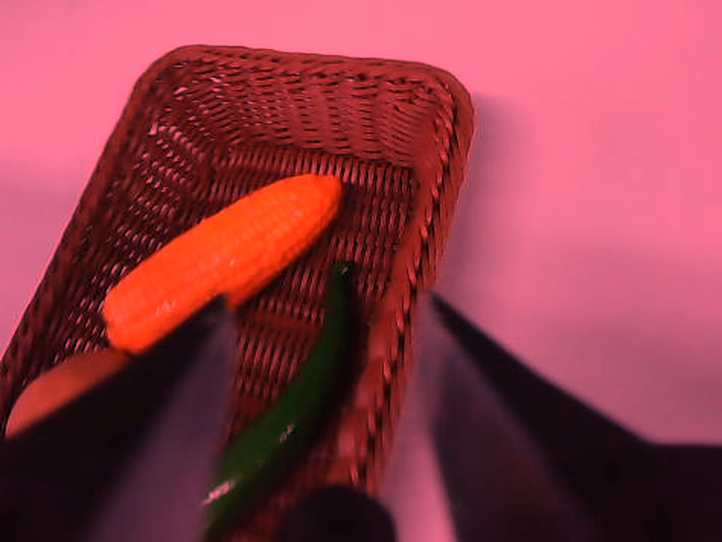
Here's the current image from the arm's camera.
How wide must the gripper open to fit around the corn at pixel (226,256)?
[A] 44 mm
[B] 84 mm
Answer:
[A]
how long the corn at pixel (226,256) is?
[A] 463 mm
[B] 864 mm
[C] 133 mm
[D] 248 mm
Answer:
[C]
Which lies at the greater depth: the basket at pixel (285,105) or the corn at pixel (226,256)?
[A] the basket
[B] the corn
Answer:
[A]
